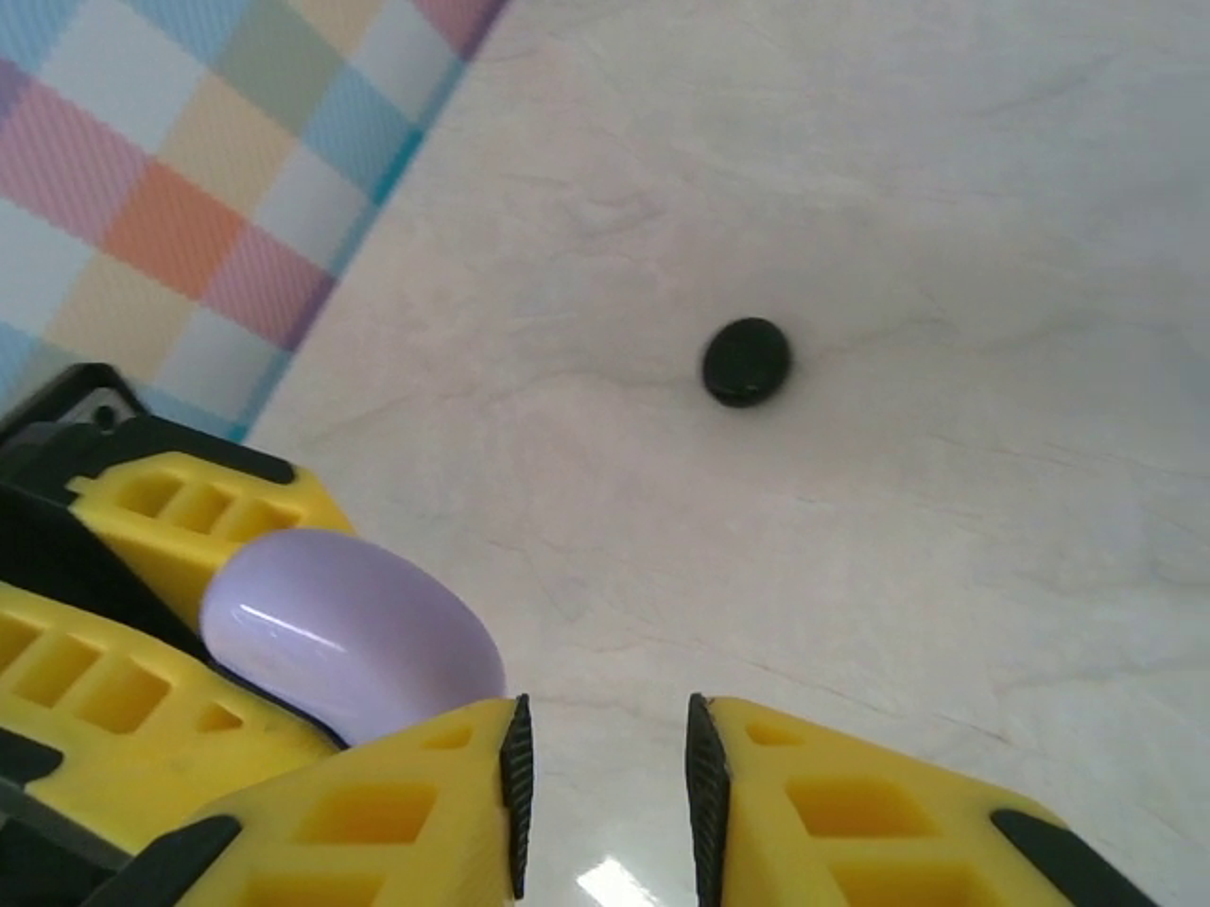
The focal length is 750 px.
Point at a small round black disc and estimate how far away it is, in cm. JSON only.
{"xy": [745, 363], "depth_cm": 37.9}
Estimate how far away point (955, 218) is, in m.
0.364
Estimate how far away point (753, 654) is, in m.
0.340
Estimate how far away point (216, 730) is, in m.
0.111
